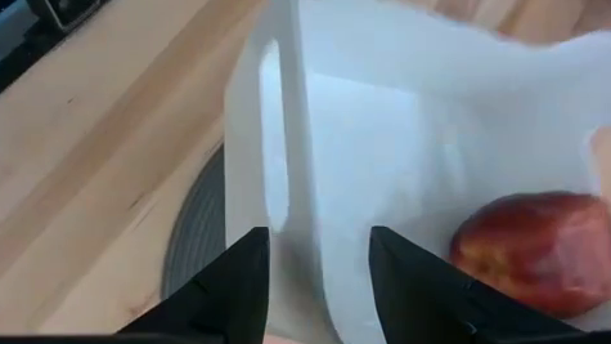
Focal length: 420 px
Operator: What distance is there between the red apple at [537, 251] and the point at [81, 232]?
[A] 0.040 meters [B] 0.077 meters [C] 0.148 meters [D] 0.285 meters
Robot: D
Operator: Please estimate how far the point at [176, 260] lies from the point at [64, 71].
[A] 0.094 meters [B] 0.050 meters [C] 0.176 meters [D] 0.329 meters
Robot: C
Operator: Which is closer: the red apple at [537, 251], the point at [77, 272]?
[A] the point at [77, 272] [B] the red apple at [537, 251]
Robot: B
Operator: distance from camera to the point at [446, 8]?
[A] 0.291 meters [B] 0.438 meters
Robot: B
Operator: Estimate, in the real 3D scene, the distance from the point at [446, 8] to the point at [77, 272].
[A] 1.699 meters [B] 0.841 meters [C] 3.433 meters [D] 0.416 meters
Robot: D
